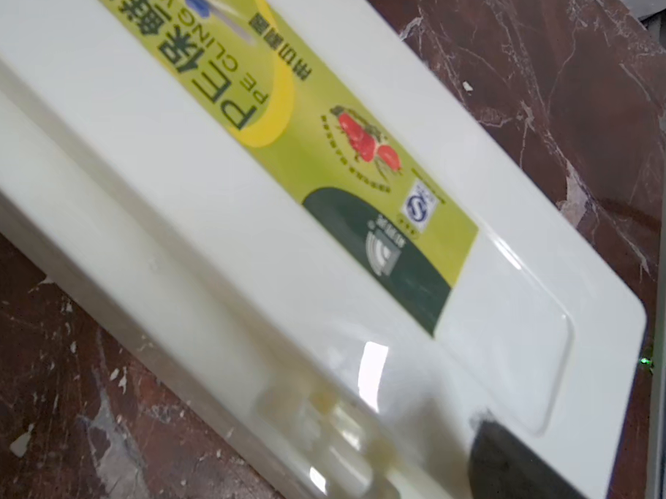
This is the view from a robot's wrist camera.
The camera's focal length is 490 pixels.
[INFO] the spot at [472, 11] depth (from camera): 31.9 centimeters.
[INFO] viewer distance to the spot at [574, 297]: 17.1 centimeters.
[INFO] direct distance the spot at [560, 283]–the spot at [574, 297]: 0.7 centimeters.
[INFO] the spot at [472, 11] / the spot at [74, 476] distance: 31.5 centimeters.
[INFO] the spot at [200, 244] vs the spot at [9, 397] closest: The spot at [200, 244].
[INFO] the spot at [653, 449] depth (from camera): 33.3 centimeters.
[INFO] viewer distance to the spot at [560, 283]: 16.8 centimeters.
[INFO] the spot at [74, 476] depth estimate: 15.0 centimeters.
